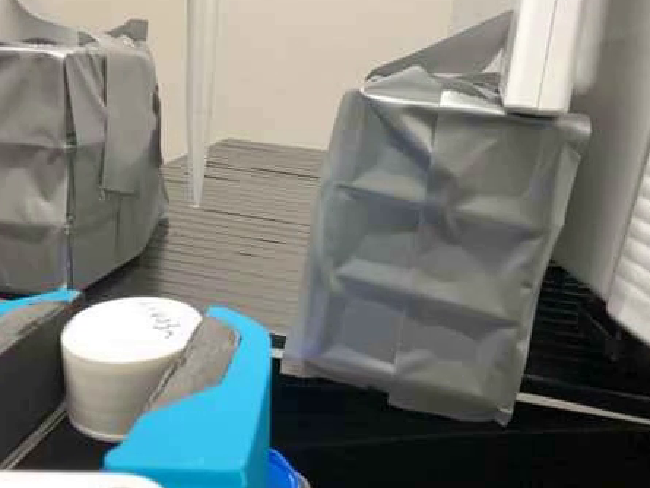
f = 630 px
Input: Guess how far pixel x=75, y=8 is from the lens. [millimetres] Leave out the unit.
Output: 1051
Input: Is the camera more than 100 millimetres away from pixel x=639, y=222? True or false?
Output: true
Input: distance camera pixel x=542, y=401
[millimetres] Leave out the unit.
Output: 274
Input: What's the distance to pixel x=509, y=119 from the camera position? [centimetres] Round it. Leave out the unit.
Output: 21
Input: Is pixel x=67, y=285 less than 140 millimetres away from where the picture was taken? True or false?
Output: false
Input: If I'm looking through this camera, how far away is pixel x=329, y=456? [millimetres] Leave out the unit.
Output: 450
